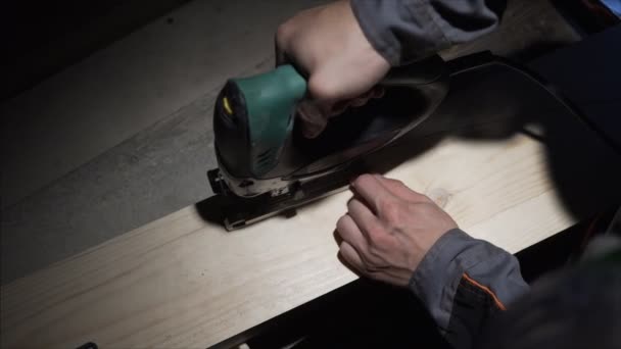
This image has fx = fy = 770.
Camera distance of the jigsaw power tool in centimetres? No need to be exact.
~67 centimeters
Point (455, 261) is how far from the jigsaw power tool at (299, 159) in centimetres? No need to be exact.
~16 centimeters
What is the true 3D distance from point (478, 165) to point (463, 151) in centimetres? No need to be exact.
~2 centimeters
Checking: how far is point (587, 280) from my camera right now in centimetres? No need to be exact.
~41 centimeters
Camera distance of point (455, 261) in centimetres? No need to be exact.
~65 centimeters
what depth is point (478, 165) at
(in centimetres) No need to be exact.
~73 centimeters
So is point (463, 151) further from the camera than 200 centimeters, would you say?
no
